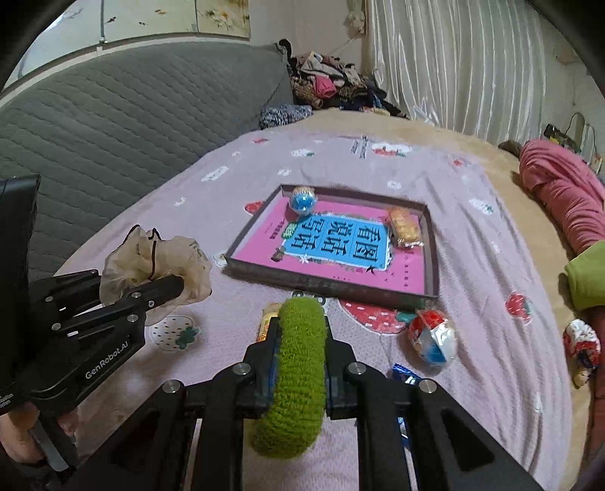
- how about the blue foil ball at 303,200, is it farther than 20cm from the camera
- Yes
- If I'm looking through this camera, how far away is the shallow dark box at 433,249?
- Approx. 31.6cm
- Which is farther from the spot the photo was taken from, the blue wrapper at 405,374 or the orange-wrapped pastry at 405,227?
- The orange-wrapped pastry
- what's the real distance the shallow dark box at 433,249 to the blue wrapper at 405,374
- Approx. 20.5cm
